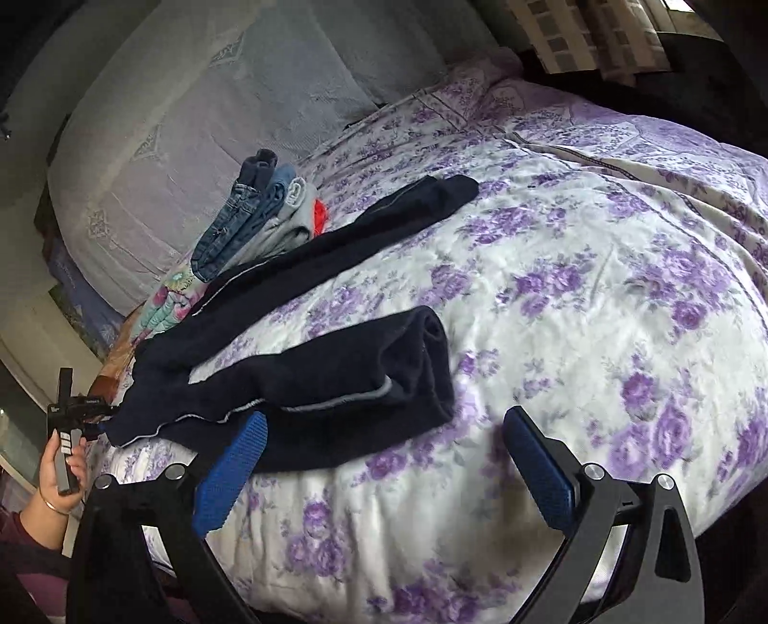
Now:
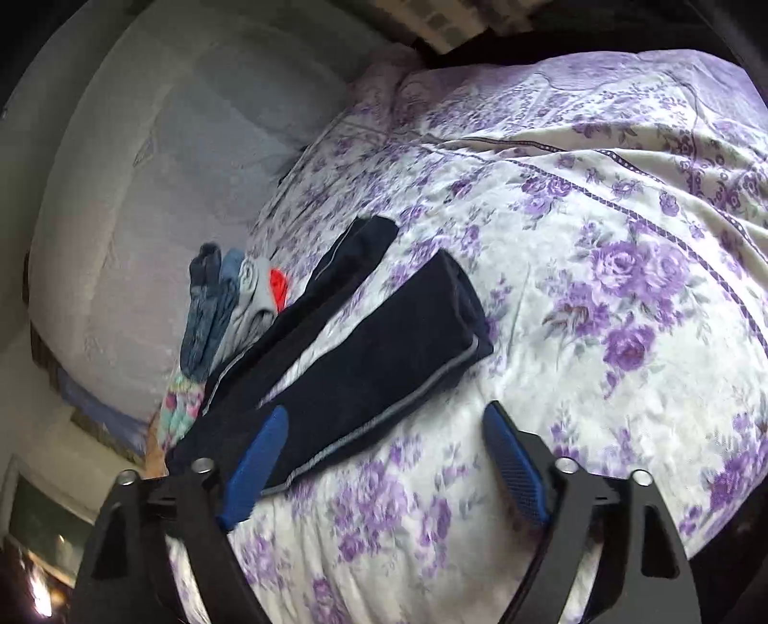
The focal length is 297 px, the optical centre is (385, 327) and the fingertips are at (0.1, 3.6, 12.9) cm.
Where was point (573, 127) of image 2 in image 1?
[658, 170]
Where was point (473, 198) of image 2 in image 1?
[560, 190]
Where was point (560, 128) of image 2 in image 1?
[646, 166]
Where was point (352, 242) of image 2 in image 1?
[427, 190]
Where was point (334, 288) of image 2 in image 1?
[392, 224]
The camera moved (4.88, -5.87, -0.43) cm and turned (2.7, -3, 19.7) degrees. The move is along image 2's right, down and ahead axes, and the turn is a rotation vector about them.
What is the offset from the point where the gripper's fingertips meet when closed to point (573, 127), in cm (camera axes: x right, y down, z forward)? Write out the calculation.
Match in image 1: (658, 170)
Lens distortion: too large to triangulate
Depth: about 14.5 cm
Right of the camera: about 13.6 cm
Down from the camera: about -14.5 cm
From the fingertips = (right, down, depth) - fingertips = (13.6, -14.5, 14.5) - (0.1, 3.6, 12.9) = (13.5, -18.1, 1.6) cm
Is that point where the fingertips would close? no
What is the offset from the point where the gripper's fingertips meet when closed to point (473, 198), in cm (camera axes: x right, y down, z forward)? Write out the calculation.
Match in image 1: (560, 190)
Lens distortion: too large to triangulate
Depth: about 21.9 cm
Right of the camera: about 7.2 cm
Down from the camera: about -10.6 cm
From the fingertips = (right, down, depth) - fingertips = (7.2, -10.6, 21.9) - (0.1, 3.6, 12.9) = (7.1, -14.2, 9.0) cm
Is that point where the fingertips would close? no
